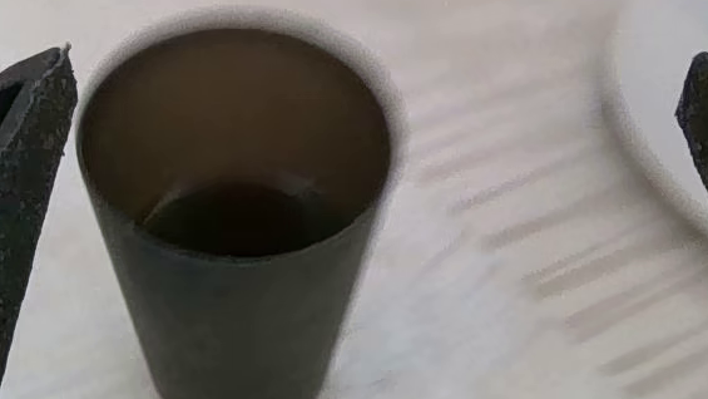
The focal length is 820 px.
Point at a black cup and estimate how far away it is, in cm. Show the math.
Position in the image: (236, 144)
Opposite edges: (196, 26), (318, 393)
Apparent size = sqrt((318 - 196)^2 + (393 - 26)^2) = 387 px
Real size: about 11.8 cm
Distance = focal length * real size / apparent size = 820 * 11.8 / 387 = 25.0 cm
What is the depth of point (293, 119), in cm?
23.6
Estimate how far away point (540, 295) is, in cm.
30.4
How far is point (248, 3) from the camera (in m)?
0.414
